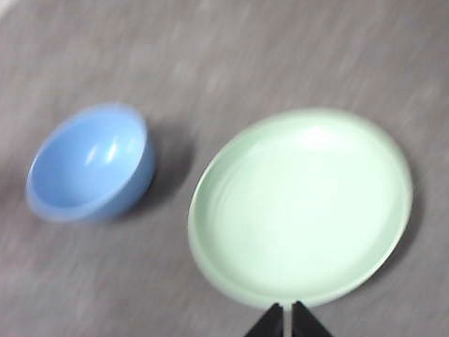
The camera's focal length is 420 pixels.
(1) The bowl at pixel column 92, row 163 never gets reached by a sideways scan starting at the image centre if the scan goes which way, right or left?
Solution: right
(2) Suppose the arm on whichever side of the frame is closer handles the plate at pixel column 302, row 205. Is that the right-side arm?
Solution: yes
